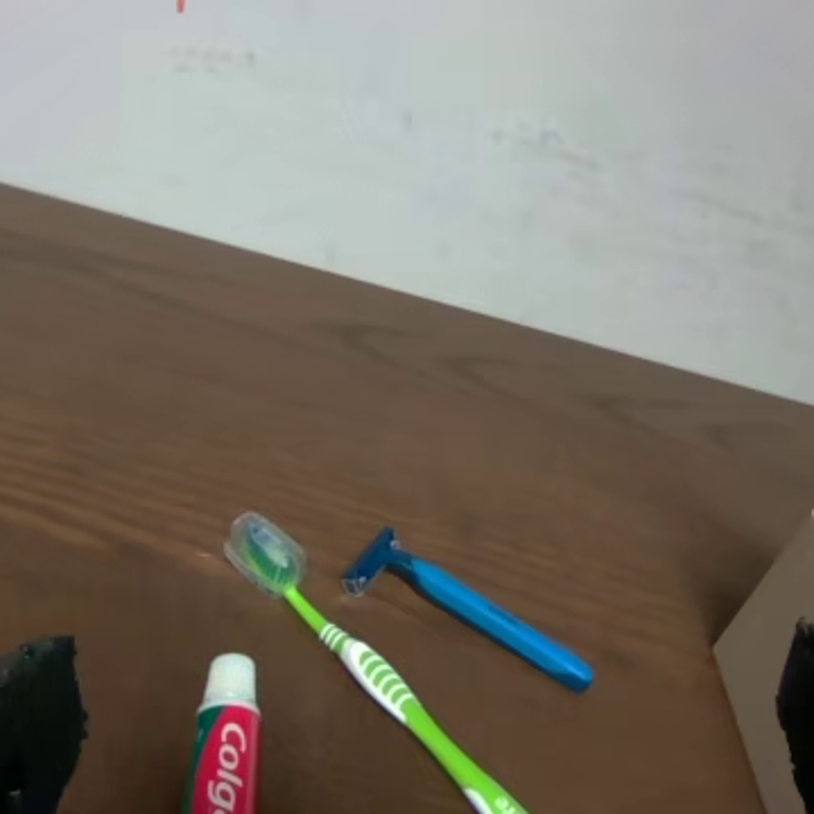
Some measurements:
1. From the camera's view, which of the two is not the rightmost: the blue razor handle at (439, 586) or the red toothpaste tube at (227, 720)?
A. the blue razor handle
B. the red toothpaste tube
B
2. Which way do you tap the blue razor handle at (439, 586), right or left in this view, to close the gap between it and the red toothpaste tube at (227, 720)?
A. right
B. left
B
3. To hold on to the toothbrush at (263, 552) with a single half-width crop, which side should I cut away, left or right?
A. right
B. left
A
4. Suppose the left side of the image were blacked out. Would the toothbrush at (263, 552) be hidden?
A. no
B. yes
B
